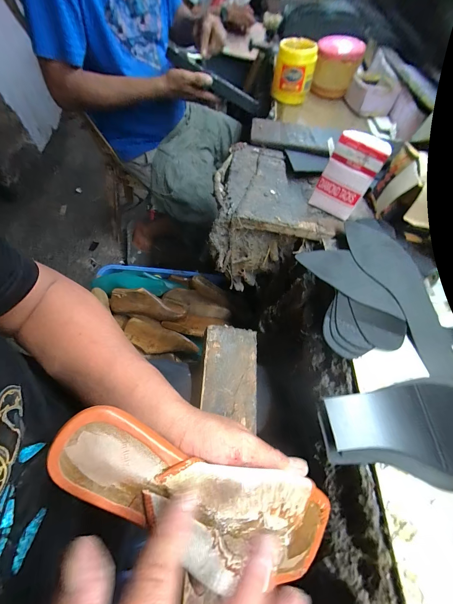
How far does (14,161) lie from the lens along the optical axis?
1.217m

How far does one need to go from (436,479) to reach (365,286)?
216 millimetres

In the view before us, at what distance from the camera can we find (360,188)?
0.393 m

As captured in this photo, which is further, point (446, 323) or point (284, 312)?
point (284, 312)

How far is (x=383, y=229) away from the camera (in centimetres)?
40.0

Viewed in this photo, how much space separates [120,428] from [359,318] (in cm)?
29.1

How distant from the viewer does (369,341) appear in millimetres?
309

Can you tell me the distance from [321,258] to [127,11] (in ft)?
2.687

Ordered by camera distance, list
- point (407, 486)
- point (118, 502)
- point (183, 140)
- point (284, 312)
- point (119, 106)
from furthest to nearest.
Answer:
point (183, 140), point (119, 106), point (284, 312), point (407, 486), point (118, 502)

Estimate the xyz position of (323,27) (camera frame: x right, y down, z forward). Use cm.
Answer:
(31.0, -87.6, 80.0)

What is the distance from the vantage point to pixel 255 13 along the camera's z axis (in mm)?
1372

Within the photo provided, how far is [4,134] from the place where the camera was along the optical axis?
1183mm

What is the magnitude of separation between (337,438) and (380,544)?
8.8 cm

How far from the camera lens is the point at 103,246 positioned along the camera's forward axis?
1245 mm

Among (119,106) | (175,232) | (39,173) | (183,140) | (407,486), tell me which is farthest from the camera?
(39,173)

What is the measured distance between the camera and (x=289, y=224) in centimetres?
41.6

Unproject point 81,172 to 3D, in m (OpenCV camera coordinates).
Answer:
(-0.813, -0.723, 1.404)

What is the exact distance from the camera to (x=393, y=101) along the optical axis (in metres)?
0.613

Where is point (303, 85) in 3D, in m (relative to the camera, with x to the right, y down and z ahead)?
(0.187, -0.529, 0.612)

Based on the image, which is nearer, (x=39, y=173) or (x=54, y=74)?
(x=54, y=74)

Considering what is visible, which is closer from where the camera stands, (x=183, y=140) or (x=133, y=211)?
(x=183, y=140)

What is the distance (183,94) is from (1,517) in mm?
860

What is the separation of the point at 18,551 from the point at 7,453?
0.071 metres
